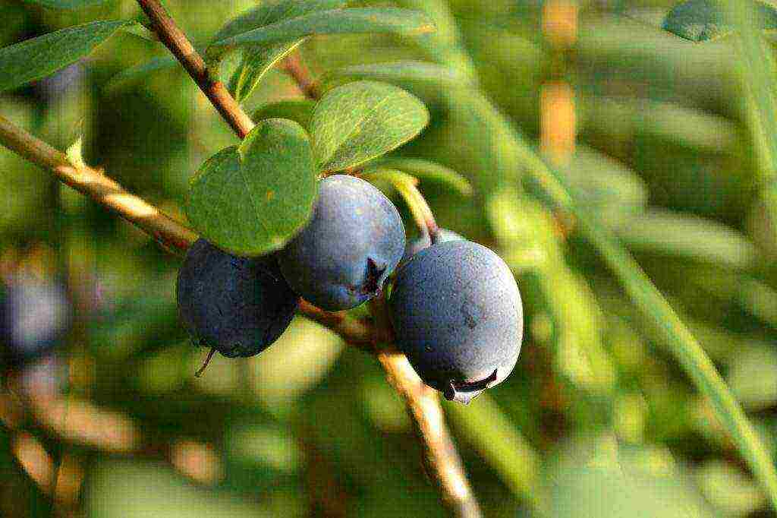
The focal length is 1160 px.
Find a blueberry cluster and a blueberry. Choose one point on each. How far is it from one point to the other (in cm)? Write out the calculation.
Blueberry cluster: at (354, 270), depth ≈ 8.0 cm
Blueberry: at (457, 317), depth ≈ 8.3 cm
Gap across the image ≈ 0.8 cm
Depth gap = 8.3 − 8.0 = 0.3 cm
Total distance = √(gap across the image² + depth gap²) = √(0.8² + 0.3²) = 0.9 cm
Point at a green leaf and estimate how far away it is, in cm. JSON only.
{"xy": [328, 27], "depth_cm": 7.9}
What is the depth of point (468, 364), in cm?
8.3
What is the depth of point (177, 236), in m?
0.09
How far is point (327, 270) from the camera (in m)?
0.08
